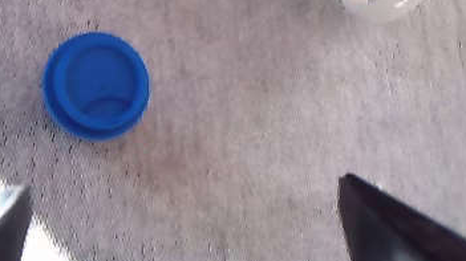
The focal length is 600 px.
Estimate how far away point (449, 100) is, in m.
0.31
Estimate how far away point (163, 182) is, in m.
0.25
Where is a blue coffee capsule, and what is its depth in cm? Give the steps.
Position in the image: (96, 86)
Endpoints: (95, 32), (95, 141)
Apparent span = 141 - 32 = 109 px
Physical span ~ 3.7 cm
Depth = focal length * physical span / apparent span = 600 * 3.7 / 109 = 20.4 cm
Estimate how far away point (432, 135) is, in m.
0.30
